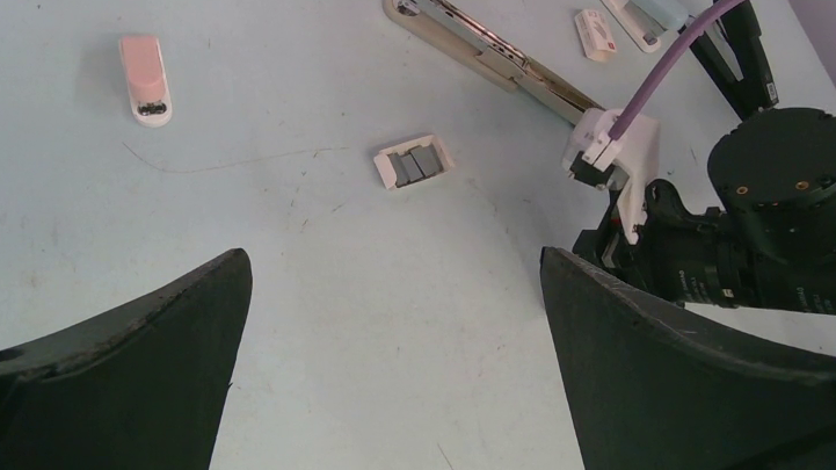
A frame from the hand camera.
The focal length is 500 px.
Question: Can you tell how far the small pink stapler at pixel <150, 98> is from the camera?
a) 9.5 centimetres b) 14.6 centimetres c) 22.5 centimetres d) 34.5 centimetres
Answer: d

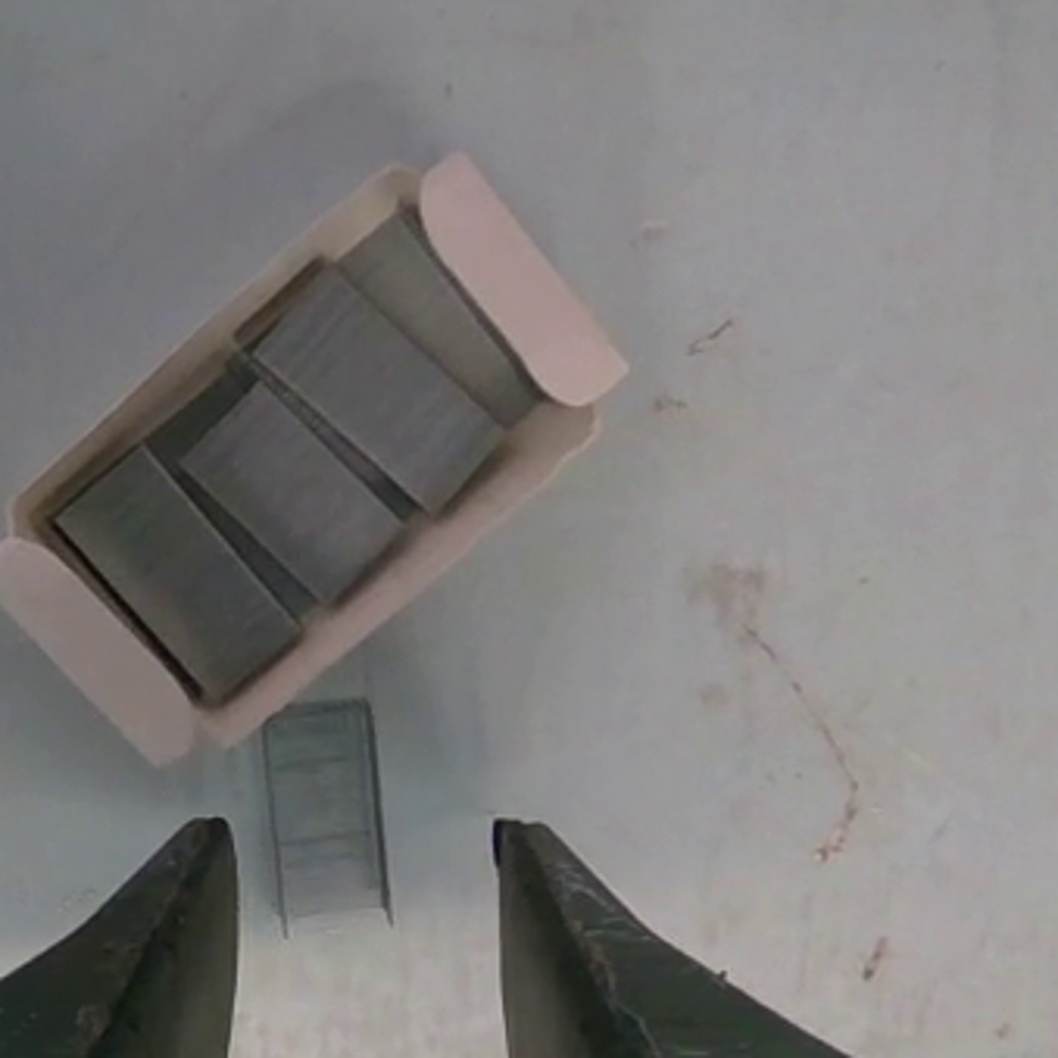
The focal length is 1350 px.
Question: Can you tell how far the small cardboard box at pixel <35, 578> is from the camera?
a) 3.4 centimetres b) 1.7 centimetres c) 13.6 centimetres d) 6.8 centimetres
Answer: c

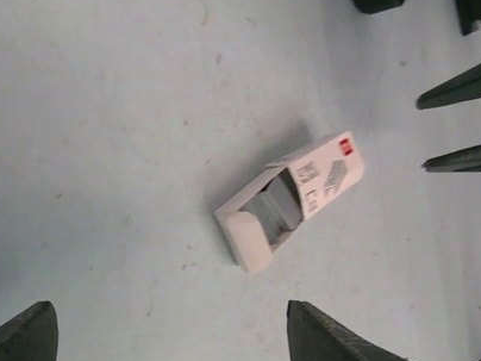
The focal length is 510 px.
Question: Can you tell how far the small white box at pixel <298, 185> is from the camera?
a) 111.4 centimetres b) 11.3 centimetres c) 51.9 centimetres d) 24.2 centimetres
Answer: d

